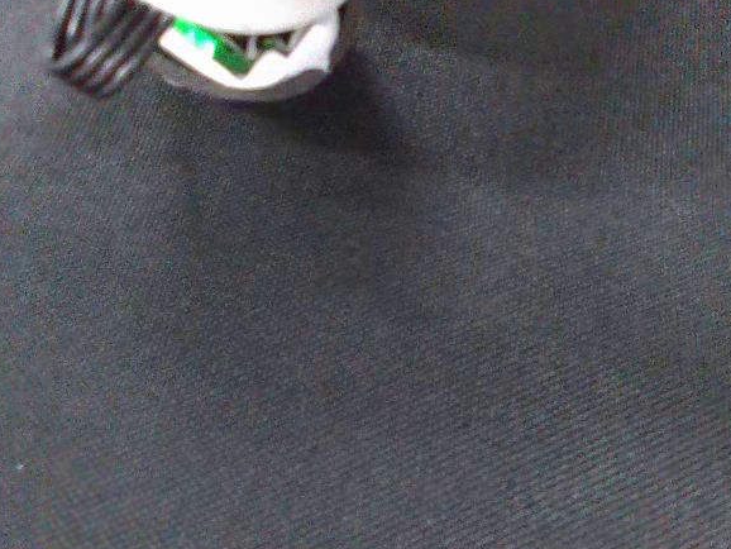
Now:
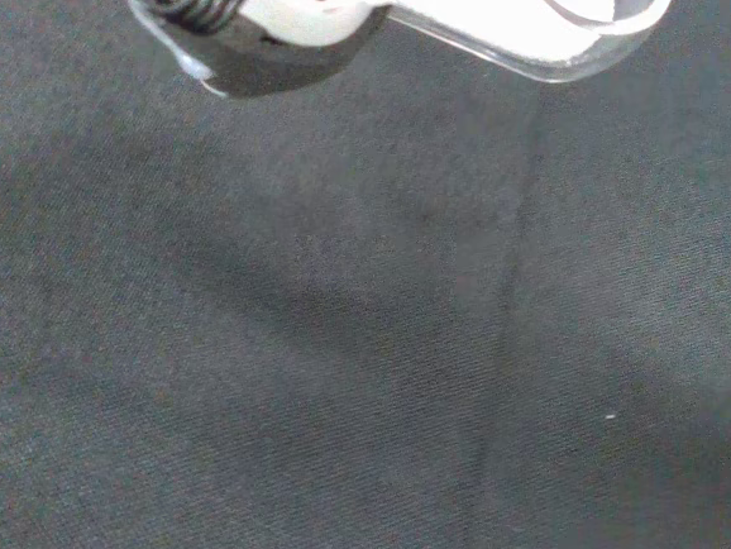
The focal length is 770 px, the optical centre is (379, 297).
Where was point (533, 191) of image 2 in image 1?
out of view
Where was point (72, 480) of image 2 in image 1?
[255, 394]
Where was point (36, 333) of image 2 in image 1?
[182, 219]
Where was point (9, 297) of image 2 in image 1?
[144, 180]
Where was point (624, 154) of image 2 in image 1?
out of view
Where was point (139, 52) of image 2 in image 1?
out of view
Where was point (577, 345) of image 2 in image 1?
out of view
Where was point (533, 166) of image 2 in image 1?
out of view
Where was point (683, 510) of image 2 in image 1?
out of view
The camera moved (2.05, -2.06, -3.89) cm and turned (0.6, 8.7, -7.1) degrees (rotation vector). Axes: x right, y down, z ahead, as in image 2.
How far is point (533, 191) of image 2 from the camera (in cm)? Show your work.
In image 1: out of view, so can't triangulate
Depth by eye ≈ 18.6 cm
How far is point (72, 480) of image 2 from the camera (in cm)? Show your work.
In image 1: (255, 394)
Lens distortion: small
Corrected for the turn = (255, 394) rotated by (-0.6, -8.7, 7.1) degrees = (119, 382)
Parallax in y = 382 − 480 = -98 px
Pixels from centre = 382 − 297 = 85 px
Depth = (focal length × move down − pixels from centre × move ahead) / parallax = (770 × (-2.06) − 85 × (-3.89)) / (-98) = (-1586.2 − (-330.65)) / (-98) = -1255.55 / (-98) = 12.8 cm
